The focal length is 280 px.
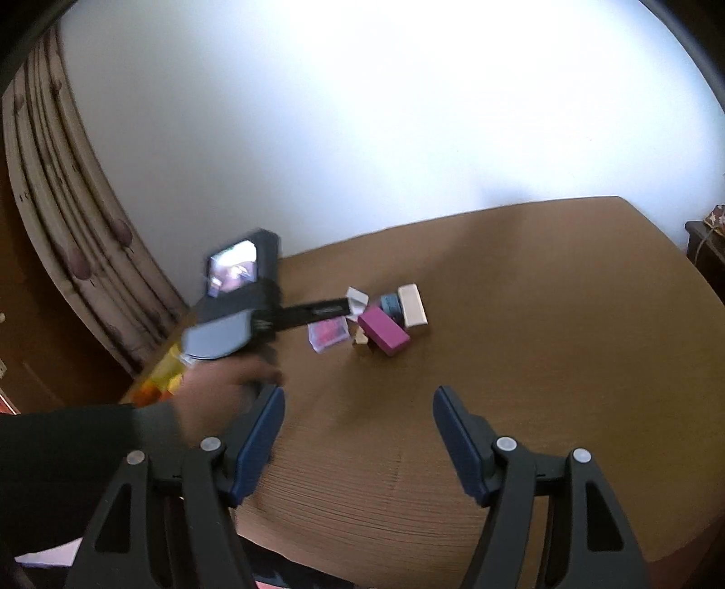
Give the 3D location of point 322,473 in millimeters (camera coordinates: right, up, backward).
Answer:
(-44, -156, -248)

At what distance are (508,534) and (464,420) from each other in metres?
0.046

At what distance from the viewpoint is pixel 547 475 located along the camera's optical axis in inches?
2.43

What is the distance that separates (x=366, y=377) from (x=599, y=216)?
0.534 m

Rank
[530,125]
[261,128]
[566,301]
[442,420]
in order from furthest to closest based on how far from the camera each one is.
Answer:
[261,128], [530,125], [566,301], [442,420]

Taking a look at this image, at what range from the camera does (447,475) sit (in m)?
0.205

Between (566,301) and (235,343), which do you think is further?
(566,301)

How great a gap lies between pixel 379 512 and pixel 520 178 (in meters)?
0.621

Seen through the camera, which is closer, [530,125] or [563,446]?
[563,446]

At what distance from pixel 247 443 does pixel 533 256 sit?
1.473ft

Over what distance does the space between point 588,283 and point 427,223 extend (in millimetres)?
373

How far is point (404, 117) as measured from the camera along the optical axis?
458 mm

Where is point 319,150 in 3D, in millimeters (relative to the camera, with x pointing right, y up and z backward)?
(-103, 364, -539)

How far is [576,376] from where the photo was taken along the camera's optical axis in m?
0.219

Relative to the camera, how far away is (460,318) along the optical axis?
1.143 ft

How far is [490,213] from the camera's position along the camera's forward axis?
527mm

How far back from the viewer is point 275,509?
0.739ft

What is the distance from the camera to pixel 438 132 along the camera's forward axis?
0.464 meters

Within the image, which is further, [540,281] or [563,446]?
[540,281]

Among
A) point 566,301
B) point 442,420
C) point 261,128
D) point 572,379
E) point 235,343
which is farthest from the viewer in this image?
point 261,128

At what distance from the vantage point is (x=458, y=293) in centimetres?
38.4

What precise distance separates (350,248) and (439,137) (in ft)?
1.037

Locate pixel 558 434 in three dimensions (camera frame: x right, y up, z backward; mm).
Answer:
(167, -103, -188)
